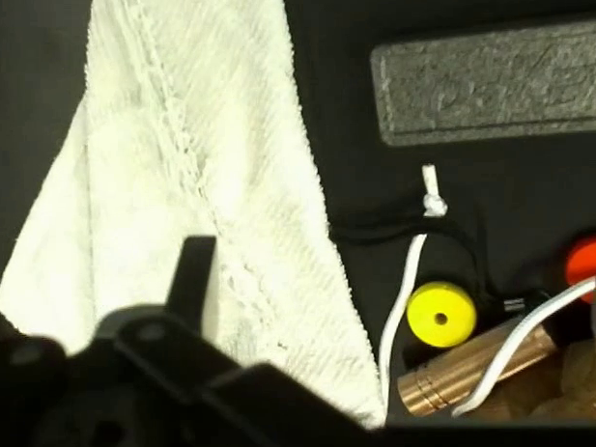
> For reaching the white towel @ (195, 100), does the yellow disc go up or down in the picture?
up
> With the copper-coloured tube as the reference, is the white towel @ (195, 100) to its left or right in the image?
left
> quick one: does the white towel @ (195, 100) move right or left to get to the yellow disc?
right
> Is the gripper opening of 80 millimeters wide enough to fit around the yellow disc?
yes
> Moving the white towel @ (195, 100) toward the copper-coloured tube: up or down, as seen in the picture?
down
